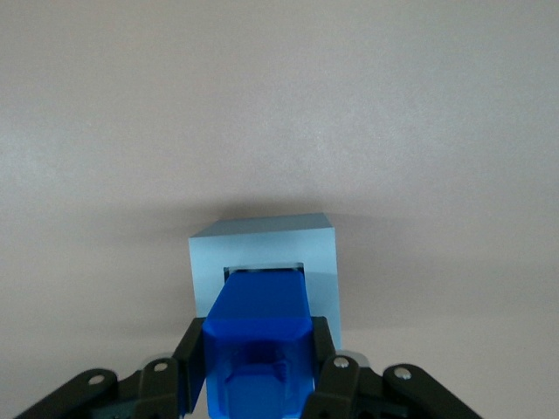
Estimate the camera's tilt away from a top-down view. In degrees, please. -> 6
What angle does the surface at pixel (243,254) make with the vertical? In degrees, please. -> 89
